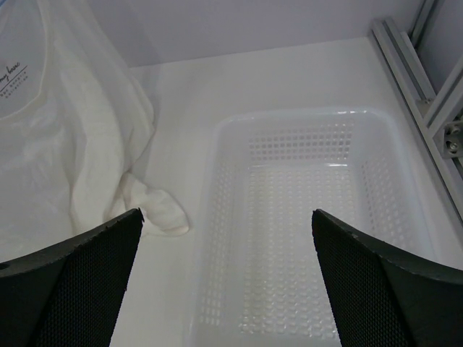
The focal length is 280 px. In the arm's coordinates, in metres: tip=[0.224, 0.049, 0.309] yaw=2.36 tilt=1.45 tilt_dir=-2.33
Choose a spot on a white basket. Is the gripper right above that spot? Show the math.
White basket: pixel (280, 165)
Where the gripper would land: (265, 304)
Gap right in the image ≈ 0.040 m
Gap up in the image ≈ 0.224 m
Image right, in the arm's axes = (cos(yaw), sin(yaw)) = (cos(2.36), sin(2.36)) = (-0.710, 0.704)
Image up, in the arm's axes = (-sin(yaw), cos(yaw)) = (-0.704, -0.710)
Move = gap right · image right + gap up · image up = 0.040 · (-0.710, 0.704) + 0.224 · (-0.704, -0.710) = (-0.186, -0.131) m
Target = tip + move = (0.224, 0.049) + (-0.186, -0.131) = (0.038, -0.082) m
Length of the move = √((-0.186)² + (-0.131)²) = 0.228 m
Lined up (within 0.02 m)? 0.228 ≥ 0.02, so no
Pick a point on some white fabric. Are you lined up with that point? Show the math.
White fabric: pixel (73, 140)
Where the gripper would land: (265, 304)
Gap right in the image ≈ -0.290 m
Gap up in the image ≈ 0.234 m
Image right, in the arm's axes = (cos(yaw), sin(yaw)) = (cos(2.36), sin(2.36)) = (-0.710, 0.704)
Image up, in the arm's axes = (-sin(yaw), cos(yaw)) = (-0.704, -0.710)
Move = gap right · image right + gap up · image up = -0.290 · (-0.710, 0.704) + 0.234 · (-0.704, -0.710) = (0.041, -0.370) m
Target = tip + move = (0.224, 0.049) + (0.041, -0.370) = (0.265, -0.321) m
Length of the move = √(0.041² + (-0.370)²) = 0.372 m
Lined up (within 0.02 m)? 0.372 ≥ 0.02, so no
